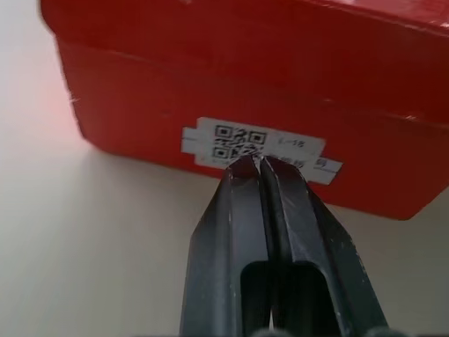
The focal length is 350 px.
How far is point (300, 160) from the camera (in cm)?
11.6
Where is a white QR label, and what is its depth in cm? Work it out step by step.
Position in the image: (217, 142)
Edge pixels: (182, 138), (341, 164)
Apparent size = sqrt((341 - 182)^2 + (164 - 138)^2) = 161 px
Actual size ≈ 5.4 cm
Distance = focal length * actual size / apparent size = 350 * 5.4 / 161 = 11.7 cm
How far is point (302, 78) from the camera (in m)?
0.090
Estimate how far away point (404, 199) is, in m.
0.126
